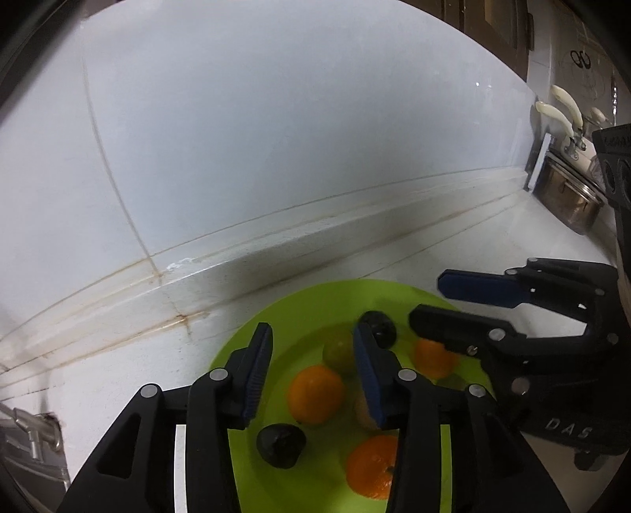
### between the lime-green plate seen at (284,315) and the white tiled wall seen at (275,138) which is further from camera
the lime-green plate

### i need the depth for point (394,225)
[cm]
approx. 24.4 centimetres

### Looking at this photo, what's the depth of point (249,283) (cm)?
approx. 20.1 centimetres

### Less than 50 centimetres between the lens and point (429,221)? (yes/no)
yes

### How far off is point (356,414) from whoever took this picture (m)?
approx. 0.121 metres

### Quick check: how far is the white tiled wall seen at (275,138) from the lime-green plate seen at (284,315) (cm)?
approx. 12.4 centimetres

